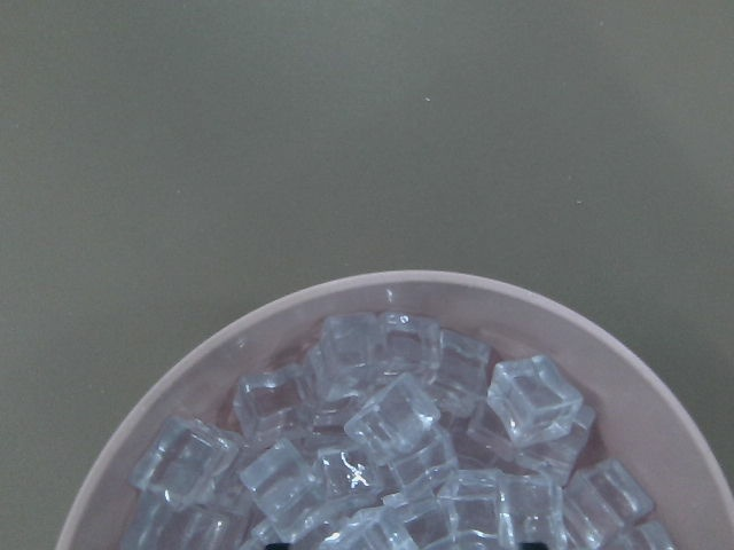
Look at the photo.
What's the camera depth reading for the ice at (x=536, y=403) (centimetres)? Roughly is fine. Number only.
18

